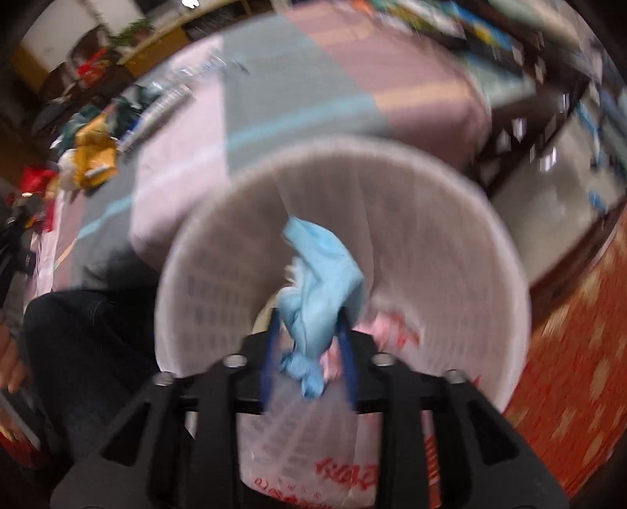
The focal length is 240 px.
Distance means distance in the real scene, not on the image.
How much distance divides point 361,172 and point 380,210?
4.7cm

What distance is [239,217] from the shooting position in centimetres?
19.5

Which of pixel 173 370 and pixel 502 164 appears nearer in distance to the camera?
pixel 173 370

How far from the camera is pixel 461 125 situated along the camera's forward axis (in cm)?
18.9

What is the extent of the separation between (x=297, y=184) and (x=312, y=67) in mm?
182

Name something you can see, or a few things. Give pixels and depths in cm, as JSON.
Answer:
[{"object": "blue face mask", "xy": [321, 274], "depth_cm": 11.9}, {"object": "white bag-lined trash basket", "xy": [431, 204], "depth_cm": 17.2}]

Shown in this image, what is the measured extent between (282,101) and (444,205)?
193 millimetres

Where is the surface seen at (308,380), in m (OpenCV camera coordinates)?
(-0.002, 0.168, 0.290)

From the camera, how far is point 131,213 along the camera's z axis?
0.705ft

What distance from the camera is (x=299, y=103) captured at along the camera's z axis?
0.705 ft

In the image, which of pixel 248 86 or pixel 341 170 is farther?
pixel 248 86

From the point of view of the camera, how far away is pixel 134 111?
24.2cm

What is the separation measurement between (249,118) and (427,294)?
27.3cm

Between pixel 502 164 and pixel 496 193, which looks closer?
pixel 502 164

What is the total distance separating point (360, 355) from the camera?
83mm

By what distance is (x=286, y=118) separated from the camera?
8.28 inches

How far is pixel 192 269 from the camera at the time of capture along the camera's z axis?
18.2 cm

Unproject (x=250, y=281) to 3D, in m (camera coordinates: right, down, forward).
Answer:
(-0.064, 0.029, 0.251)
